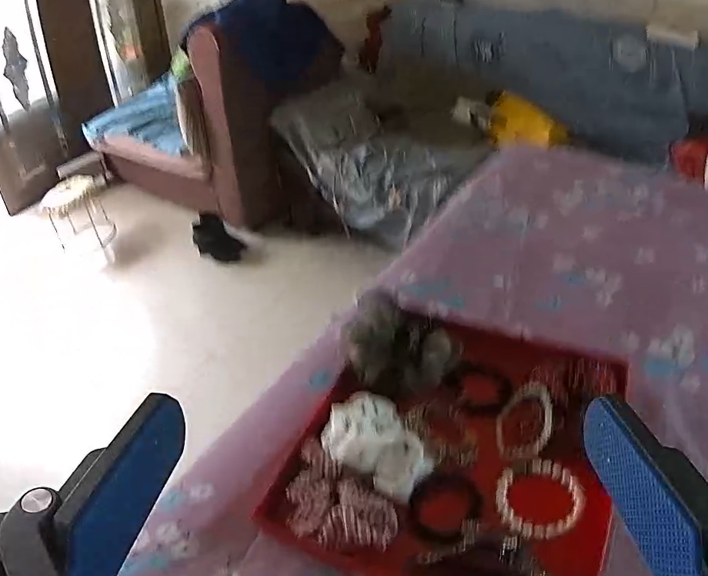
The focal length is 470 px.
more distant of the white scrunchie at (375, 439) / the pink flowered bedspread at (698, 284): pink flowered bedspread
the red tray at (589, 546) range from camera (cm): 26.8
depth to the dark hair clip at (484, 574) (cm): 24.4
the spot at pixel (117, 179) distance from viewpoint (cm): 278.6
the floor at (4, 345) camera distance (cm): 166.6
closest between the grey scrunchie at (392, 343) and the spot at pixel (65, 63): grey scrunchie at (392, 343)
